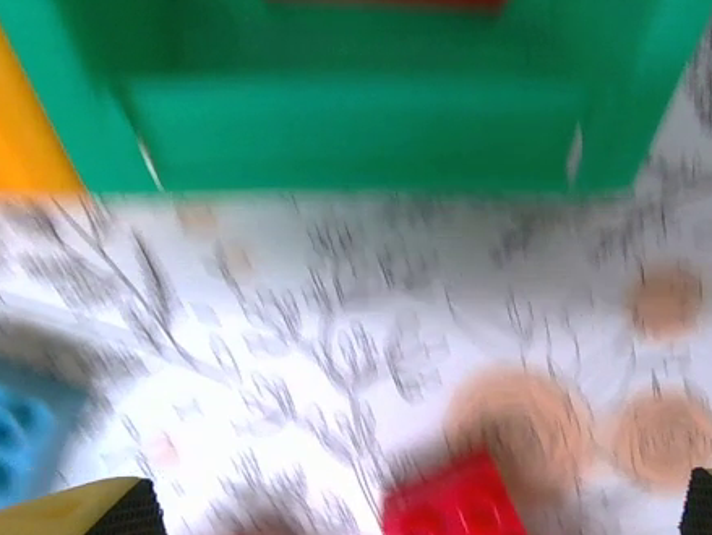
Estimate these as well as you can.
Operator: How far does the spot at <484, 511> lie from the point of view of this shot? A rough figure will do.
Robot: 15 centimeters
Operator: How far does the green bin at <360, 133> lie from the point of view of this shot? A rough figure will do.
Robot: 13 centimeters
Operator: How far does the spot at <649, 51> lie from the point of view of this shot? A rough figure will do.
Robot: 11 centimeters
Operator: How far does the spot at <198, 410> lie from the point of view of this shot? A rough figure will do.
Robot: 18 centimeters
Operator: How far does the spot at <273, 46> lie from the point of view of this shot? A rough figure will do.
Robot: 17 centimeters
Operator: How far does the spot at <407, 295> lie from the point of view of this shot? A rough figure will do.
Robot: 17 centimeters
